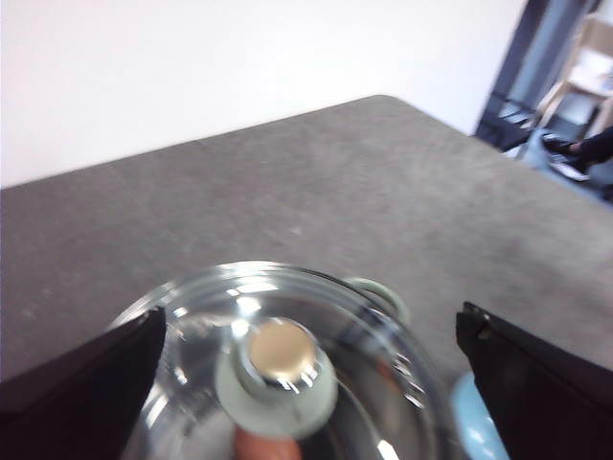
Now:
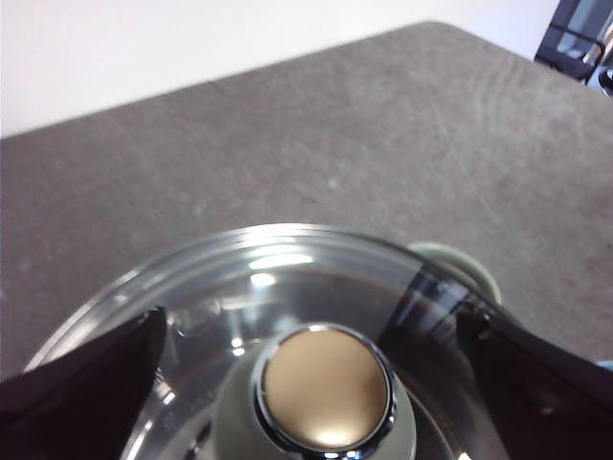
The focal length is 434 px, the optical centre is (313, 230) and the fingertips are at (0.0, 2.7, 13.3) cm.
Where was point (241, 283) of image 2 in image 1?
[227, 304]
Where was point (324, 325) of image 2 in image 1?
[282, 320]
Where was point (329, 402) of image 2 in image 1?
[282, 358]
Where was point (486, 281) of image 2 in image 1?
[399, 307]
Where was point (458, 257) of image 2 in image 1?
[382, 289]
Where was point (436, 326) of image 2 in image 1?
[365, 339]
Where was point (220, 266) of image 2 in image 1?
[213, 291]
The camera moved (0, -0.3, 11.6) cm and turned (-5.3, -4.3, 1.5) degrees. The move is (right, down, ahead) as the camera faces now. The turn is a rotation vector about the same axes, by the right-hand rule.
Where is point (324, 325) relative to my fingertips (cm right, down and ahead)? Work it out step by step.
In image 1: (282, 320)
Lens distortion: small
Without the rotation = (282, 320) rotated by (5.3, 4.3, -1.5) degrees = (317, 279)
Parallax in y = 279 - 325 = -46 px
Pixels from centre = 279 - 230 = 49 px
Depth = (focal length * move down - pixels from centre * move ahead) / parallax = (434 * (-0.3) - 49 * 11.6) / (-46) = (-130.2 - 568.4) / (-46) = -698.6 / (-46) = 15.2 cm
Right of the camera = (x - centre x) * depth / focal length = (324 - 313) * 15.2 / 434 = 0.4 cm
Down from the camera = (y - centre y) * depth / focal length = (325 - 230) * 15.2 / 434 = 3.3 cm
From the fingertips = (right, down, depth) - fingertips = (0.4, 3.3, 15.2) - (0.0, 2.7, 13.3) = (0.4, 0.6, 1.9) cm
Between the fingers? no
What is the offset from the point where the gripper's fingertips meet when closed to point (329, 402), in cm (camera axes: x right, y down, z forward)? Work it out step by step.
In image 1: (282, 358)
Lens distortion: small
Without the rotation = (282, 358) rotated by (5.3, 4.3, -1.5) degrees = (318, 315)
Parallax in y = 315 - 402 = -87 px
Pixels from centre = 315 - 230 = 85 px
Depth = (focal length * move down - pixels from centre * move ahead) / parallax = (434 * (-0.3) - 85 * 11.6) / (-87) = (-130.2 - 986) / (-87) = -1116.2 / (-87) = 12.8 cm
Right of the camera = (x - centre x) * depth / focal length = (329 - 313) * 12.8 / 434 = 0.5 cm
Down from the camera = (y - centre y) * depth / focal length = (402 - 230) * 12.8 / 434 = 5.1 cm
From the fingertips = (right, down, depth) - fingertips = (0.5, 5.1, 12.8) - (0.0, 2.7, 13.3) = (0.5, 2.4, -0.5) cm
Between the fingers? no
